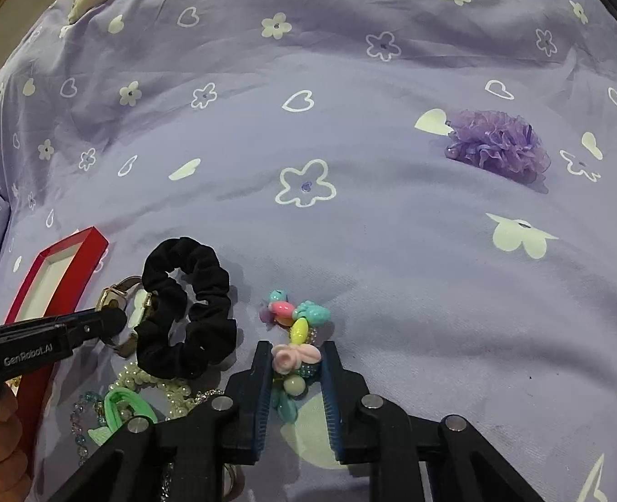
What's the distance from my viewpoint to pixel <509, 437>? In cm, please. 7.2 cm
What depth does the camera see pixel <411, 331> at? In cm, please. 11.3 cm
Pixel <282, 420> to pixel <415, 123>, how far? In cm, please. 25.5 cm
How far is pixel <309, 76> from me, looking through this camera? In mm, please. 294 mm
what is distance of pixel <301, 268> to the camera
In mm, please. 152 mm
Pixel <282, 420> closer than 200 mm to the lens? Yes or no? Yes
